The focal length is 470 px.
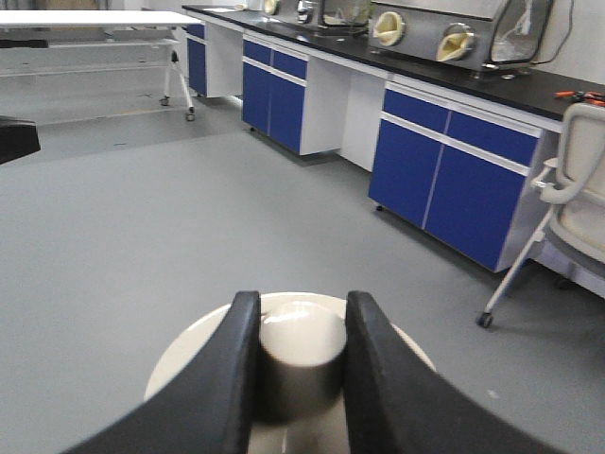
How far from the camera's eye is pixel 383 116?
223.2 cm

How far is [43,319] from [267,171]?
1564 mm

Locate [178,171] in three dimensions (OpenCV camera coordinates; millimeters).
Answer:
(-719, -232, 2781)

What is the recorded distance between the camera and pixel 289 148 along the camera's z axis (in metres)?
3.001

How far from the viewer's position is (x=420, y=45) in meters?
2.150

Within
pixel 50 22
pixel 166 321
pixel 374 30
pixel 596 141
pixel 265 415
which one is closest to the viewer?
pixel 265 415

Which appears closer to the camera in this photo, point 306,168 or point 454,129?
point 454,129

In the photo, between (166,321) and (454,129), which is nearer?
(166,321)

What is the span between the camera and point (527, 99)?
1.690 meters

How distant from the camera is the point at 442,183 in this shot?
2.020m

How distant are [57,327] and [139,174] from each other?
4.220ft

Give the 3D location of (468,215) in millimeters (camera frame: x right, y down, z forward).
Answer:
(696, 18, 1943)

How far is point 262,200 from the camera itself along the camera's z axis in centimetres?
252.0

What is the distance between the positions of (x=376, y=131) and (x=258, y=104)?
894 millimetres

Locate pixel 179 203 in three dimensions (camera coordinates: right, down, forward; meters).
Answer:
(-0.620, -0.036, 2.418)

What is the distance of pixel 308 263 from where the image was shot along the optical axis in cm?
200.7

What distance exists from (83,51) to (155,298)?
2.281 m

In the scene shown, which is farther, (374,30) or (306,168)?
(306,168)

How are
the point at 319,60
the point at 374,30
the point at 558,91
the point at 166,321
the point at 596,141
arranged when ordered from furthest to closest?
the point at 319,60
the point at 374,30
the point at 558,91
the point at 166,321
the point at 596,141

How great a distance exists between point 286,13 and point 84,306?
2195mm

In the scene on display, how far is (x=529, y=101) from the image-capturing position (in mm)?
1665

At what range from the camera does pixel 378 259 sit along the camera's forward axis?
2.077 metres

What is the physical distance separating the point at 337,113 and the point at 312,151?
0.930 feet
